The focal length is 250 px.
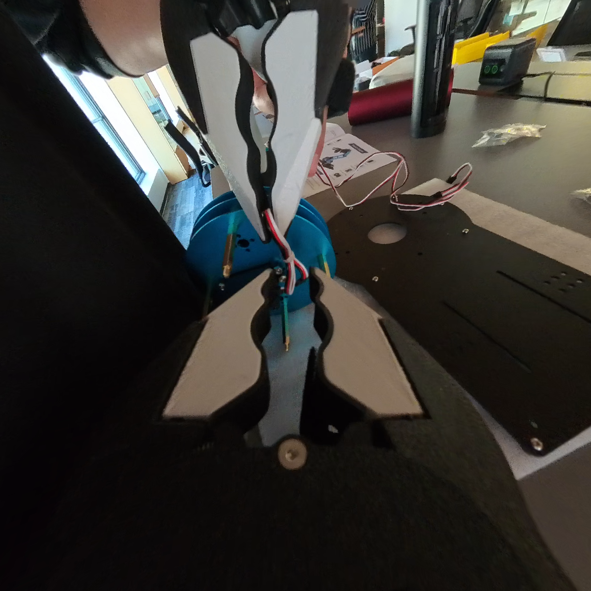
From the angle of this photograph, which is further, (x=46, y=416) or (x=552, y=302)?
(x=552, y=302)

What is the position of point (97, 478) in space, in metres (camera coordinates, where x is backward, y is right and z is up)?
(-0.051, -0.041, -0.038)

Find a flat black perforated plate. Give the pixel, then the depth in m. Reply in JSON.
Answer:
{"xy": [448, 287], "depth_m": 0.207}

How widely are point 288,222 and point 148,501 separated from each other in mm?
129

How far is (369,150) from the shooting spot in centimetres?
46.7

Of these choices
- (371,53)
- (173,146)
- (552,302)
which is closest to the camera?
(552,302)

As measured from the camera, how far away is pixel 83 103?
3.283 m

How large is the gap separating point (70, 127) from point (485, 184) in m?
0.400

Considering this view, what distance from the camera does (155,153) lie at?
4076 millimetres

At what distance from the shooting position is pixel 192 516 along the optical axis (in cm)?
4.3

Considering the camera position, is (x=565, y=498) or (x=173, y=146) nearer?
(x=565, y=498)

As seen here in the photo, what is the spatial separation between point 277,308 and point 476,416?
18.5cm

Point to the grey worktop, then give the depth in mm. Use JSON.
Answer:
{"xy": [511, 128], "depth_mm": 364}

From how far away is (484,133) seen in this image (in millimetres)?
373

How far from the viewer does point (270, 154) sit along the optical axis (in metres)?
0.129

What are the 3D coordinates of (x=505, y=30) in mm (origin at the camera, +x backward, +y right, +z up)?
(-3615, 3063, 3866)

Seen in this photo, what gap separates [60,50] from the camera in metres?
0.241

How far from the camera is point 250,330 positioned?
9.0cm

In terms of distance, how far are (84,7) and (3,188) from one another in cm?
22.7
